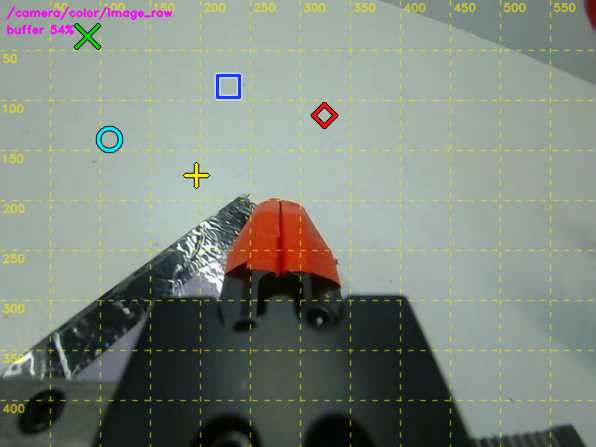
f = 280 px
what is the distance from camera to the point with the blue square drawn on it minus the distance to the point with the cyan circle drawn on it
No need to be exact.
0.07 m
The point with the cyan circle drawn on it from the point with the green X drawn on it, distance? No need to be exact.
0.15 m
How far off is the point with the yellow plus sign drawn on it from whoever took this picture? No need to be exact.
0.16 m
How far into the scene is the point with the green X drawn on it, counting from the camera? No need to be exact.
0.23 m
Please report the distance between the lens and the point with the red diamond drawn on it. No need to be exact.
0.24 m
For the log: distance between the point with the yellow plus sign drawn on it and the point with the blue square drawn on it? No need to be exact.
0.11 m
